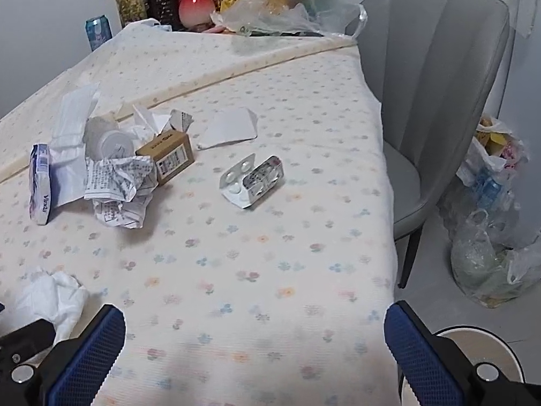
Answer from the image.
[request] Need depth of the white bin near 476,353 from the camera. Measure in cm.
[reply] It's 46.1 centimetres away.
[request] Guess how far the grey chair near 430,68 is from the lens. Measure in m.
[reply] 0.644 metres or so.
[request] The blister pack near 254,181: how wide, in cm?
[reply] That'd be about 5.5 centimetres.
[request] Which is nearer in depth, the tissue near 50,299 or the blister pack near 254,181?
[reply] Going with the tissue.
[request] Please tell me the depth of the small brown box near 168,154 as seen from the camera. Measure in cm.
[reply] 28.5 centimetres.
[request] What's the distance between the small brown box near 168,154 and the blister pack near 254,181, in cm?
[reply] About 9.1 centimetres.
